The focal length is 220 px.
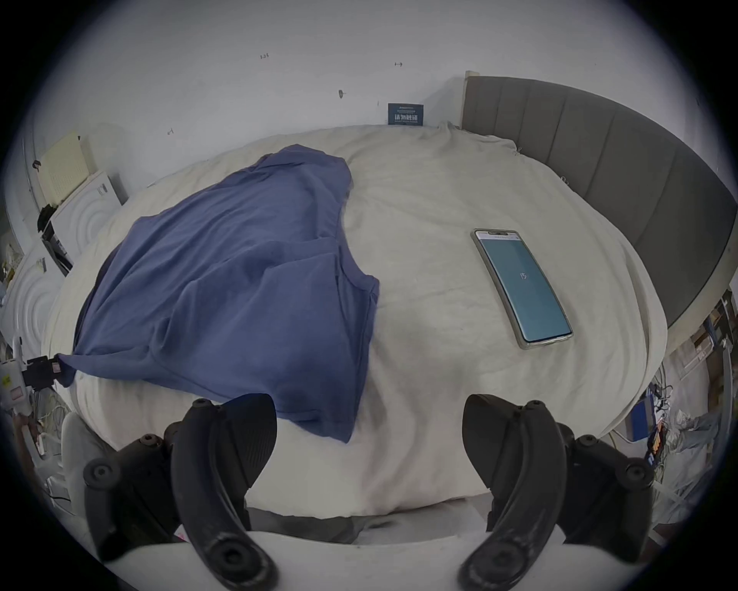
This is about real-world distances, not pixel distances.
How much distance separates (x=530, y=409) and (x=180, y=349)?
253mm

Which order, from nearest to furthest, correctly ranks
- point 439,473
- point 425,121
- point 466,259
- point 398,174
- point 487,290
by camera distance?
1. point 439,473
2. point 487,290
3. point 466,259
4. point 398,174
5. point 425,121

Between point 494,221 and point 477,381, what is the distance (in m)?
0.238

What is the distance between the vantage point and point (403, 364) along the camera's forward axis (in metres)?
0.166

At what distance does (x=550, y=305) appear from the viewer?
187 millimetres

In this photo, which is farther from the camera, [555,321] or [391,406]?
[555,321]

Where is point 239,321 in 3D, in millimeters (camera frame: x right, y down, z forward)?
(-111, 22, 166)

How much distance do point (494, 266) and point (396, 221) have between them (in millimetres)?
139

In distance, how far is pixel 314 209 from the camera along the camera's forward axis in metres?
0.281

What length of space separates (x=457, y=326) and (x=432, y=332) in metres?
0.025

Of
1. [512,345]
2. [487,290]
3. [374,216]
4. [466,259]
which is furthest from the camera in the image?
[374,216]

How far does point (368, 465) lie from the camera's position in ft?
0.403

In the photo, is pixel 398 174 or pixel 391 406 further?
pixel 398 174

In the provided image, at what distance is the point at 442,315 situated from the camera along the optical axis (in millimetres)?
194

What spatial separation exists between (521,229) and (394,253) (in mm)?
205

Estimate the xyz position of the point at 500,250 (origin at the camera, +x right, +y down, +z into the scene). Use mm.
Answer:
(164, -56, 237)

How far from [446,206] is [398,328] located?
218 mm

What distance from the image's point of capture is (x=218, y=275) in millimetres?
187

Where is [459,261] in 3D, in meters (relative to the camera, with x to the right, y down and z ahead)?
(0.105, -0.040, 0.236)

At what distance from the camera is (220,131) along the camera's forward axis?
2.442 feet

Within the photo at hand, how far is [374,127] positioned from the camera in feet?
2.424

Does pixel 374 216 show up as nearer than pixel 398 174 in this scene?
Yes

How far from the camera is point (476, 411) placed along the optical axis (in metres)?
0.087
